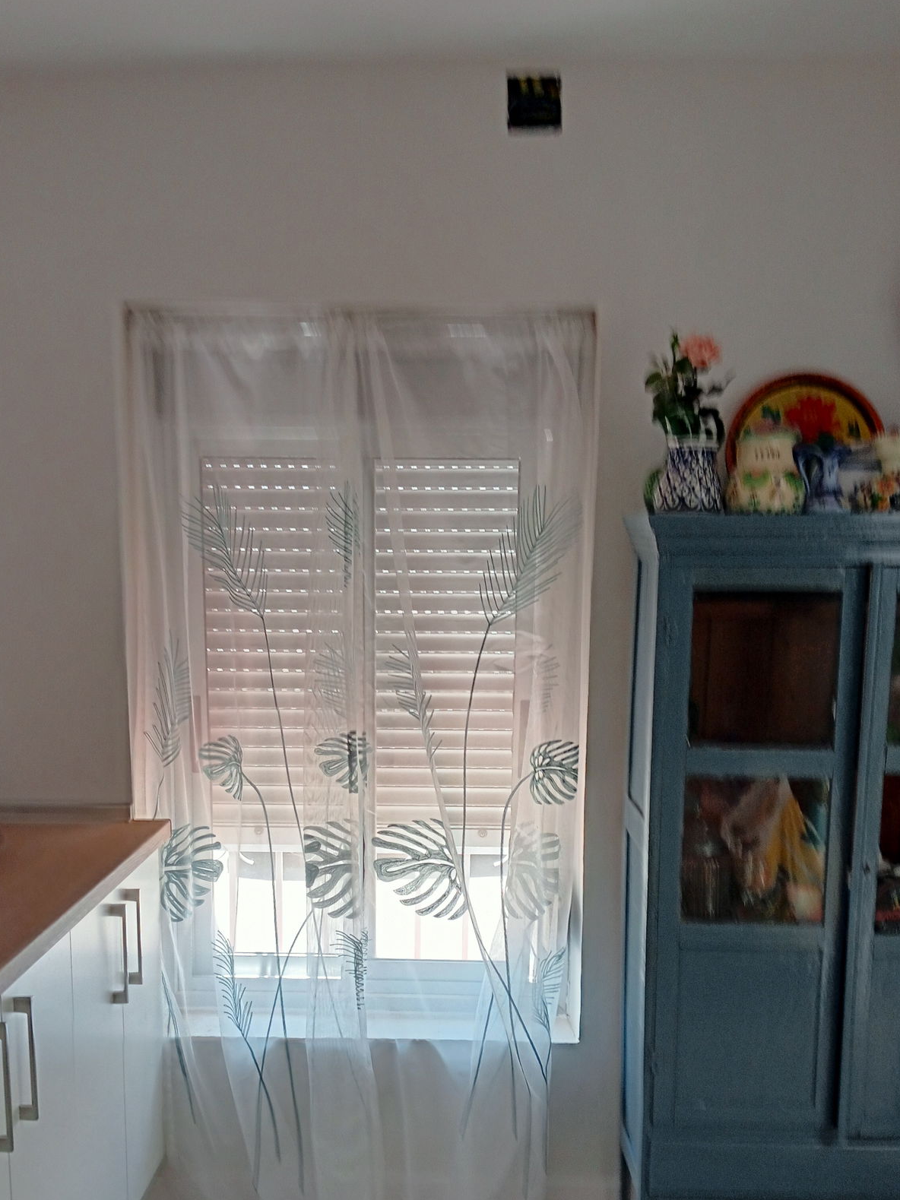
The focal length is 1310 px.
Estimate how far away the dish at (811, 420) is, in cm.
262.3
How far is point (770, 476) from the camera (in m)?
2.443
